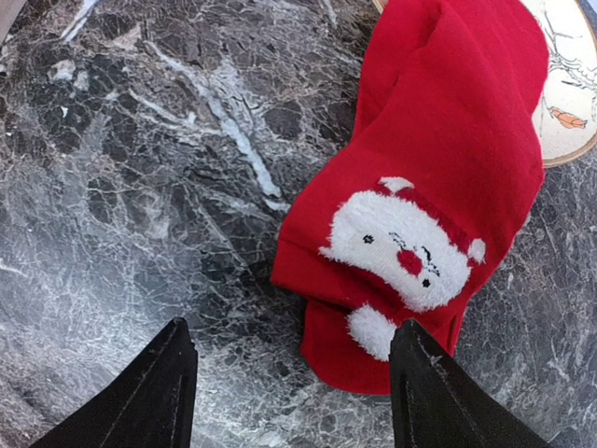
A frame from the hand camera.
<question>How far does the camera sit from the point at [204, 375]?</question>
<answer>0.125 metres</answer>
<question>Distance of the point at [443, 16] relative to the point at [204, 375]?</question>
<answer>0.177 metres</answer>
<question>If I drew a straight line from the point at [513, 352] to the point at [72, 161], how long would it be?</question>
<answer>0.253 metres</answer>
